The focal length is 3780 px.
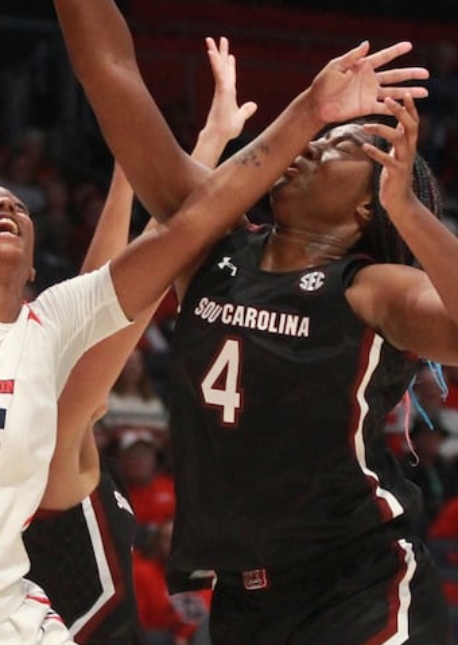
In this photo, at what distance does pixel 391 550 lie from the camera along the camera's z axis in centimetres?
783

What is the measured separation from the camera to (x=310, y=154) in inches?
326

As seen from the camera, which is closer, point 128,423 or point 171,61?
point 128,423

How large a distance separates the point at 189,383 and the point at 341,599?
0.61m

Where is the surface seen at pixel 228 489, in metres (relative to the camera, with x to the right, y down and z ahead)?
(0.00, 0.35, 7.86)

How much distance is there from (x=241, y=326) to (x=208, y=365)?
108mm

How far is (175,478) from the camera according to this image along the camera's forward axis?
8152 millimetres

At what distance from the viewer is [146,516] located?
779 inches

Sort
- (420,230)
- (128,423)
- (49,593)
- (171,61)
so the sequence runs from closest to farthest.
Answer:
1. (420,230)
2. (49,593)
3. (128,423)
4. (171,61)

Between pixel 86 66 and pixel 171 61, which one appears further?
pixel 171 61

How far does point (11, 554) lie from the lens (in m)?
7.80

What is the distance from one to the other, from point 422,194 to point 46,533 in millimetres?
1283

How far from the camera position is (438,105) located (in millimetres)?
32481

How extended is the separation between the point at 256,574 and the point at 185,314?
0.68 meters

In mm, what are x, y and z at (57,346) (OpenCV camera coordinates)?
(-372, 52, 8181)

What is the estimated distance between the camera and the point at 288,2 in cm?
3919

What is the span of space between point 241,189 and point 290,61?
25.3 m

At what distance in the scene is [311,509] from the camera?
7.72 metres

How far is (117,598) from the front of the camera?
8763 mm

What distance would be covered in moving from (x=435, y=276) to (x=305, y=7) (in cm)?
3108

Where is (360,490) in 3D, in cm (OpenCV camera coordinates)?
(27, 35, 777)

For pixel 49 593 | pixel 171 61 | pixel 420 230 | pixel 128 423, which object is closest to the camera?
pixel 420 230

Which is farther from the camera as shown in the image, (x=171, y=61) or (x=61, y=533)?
(x=171, y=61)
